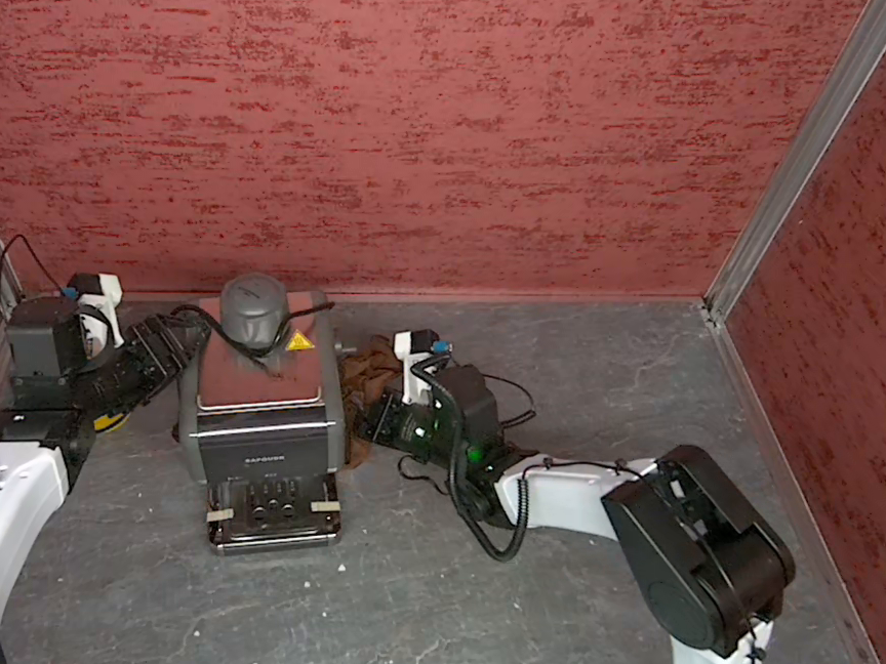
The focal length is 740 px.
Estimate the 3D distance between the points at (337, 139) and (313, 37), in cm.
15.1
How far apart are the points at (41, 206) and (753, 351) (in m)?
1.147
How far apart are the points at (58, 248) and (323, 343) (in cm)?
59.5
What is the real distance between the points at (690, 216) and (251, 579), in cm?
85.0
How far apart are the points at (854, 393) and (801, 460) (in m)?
0.153
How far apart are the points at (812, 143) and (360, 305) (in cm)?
68.3
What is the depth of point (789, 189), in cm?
108.6
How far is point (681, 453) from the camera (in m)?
0.579
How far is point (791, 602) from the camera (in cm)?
91.2
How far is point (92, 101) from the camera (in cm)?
99.4
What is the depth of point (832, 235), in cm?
101.0
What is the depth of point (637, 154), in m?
1.054
